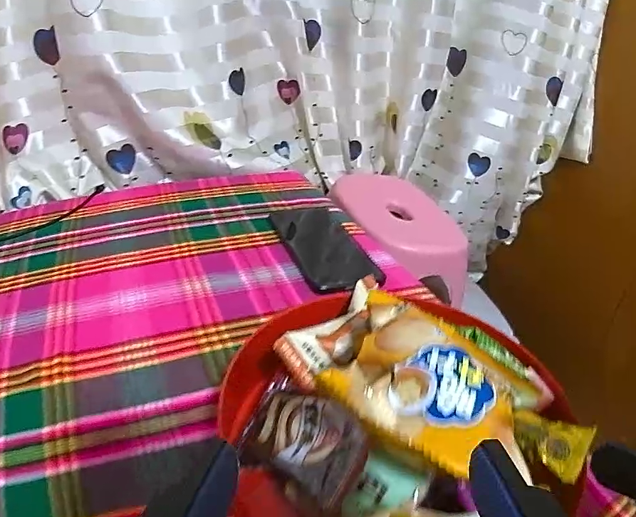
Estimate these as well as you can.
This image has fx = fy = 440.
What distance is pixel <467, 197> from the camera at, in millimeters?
876 millimeters

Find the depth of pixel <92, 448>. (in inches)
9.1 inches

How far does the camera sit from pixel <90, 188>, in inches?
24.4 inches

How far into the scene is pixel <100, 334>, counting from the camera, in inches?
12.6 inches

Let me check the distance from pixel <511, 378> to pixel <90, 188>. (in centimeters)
63.6 centimeters

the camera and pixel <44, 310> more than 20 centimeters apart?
Yes

